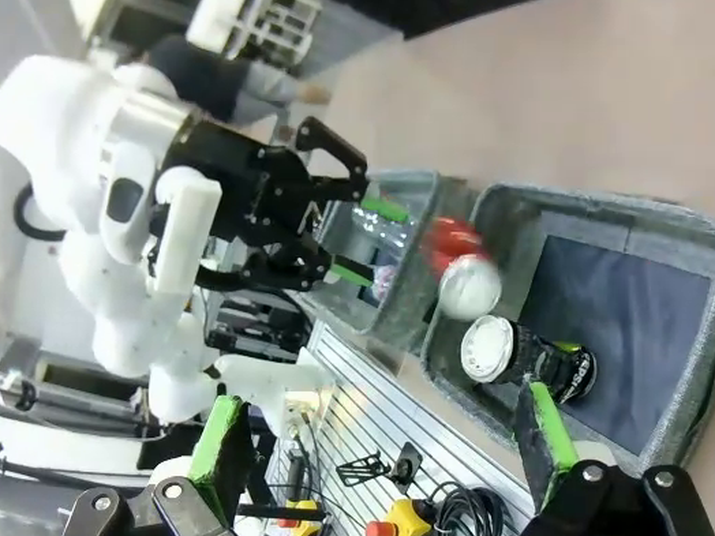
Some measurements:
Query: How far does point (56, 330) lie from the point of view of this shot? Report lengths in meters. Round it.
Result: ~4.8 metres
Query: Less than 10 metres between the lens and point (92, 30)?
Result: Yes
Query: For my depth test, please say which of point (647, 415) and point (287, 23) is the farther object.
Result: Point (287, 23)
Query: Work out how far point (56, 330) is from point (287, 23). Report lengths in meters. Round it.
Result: ~4.2 metres
